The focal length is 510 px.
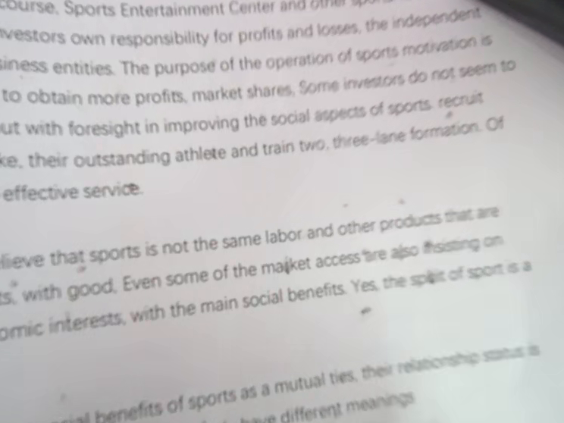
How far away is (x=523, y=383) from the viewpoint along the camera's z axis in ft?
0.42

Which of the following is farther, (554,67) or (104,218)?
(554,67)

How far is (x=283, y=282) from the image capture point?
0.12 m

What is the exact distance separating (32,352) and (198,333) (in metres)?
0.03

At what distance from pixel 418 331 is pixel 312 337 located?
2.7 cm

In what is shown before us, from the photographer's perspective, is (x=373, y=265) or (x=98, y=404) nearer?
(x=98, y=404)

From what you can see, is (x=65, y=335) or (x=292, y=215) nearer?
(x=65, y=335)

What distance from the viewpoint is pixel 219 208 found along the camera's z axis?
121 millimetres

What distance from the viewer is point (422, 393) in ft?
0.41

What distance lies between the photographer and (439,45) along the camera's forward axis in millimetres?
136

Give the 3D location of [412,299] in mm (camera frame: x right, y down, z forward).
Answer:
(33, 21, 125)

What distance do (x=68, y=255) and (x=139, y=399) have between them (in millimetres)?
32

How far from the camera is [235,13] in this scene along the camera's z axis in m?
0.13

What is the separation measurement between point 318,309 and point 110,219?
51 mm

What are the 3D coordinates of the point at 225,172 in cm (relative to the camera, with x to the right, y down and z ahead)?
(-1.4, -0.8, 12.3)

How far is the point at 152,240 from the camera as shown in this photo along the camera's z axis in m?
0.12

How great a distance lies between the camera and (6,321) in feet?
0.33

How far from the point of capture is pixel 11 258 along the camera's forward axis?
102 millimetres

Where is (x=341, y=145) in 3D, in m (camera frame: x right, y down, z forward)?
(0.015, -0.015, 0.129)

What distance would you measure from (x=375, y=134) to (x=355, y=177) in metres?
0.01

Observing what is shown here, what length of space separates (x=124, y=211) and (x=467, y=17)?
0.10 m
